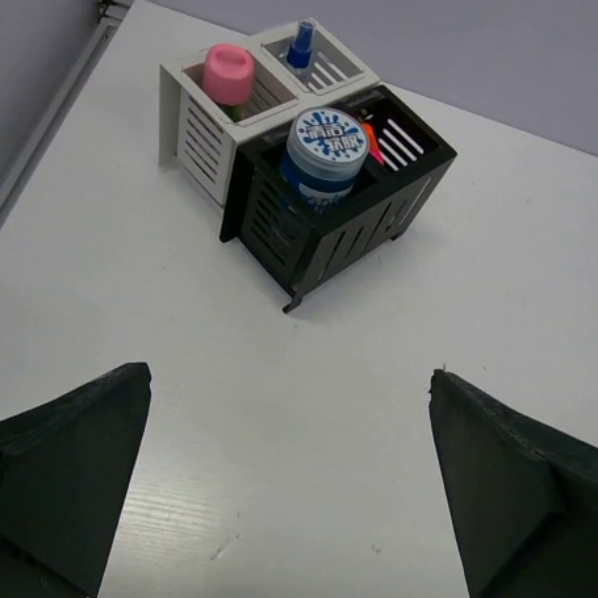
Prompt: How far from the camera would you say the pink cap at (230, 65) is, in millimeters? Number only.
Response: 435

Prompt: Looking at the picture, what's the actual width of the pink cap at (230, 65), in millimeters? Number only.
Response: 41

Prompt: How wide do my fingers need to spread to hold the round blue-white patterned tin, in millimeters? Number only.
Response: 59

